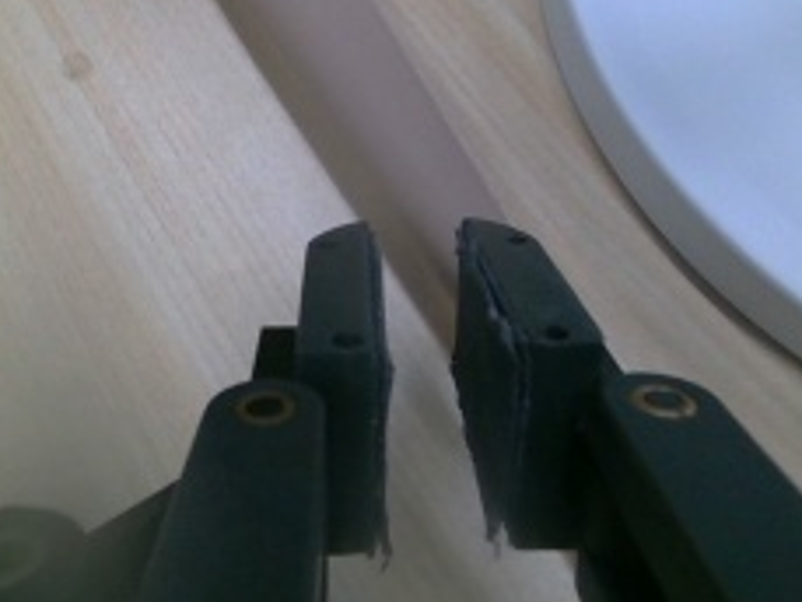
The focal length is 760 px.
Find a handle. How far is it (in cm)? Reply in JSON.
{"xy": [344, 68], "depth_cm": 14.8}
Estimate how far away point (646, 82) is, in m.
0.138
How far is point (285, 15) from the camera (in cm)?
15.3
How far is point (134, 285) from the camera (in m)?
0.133
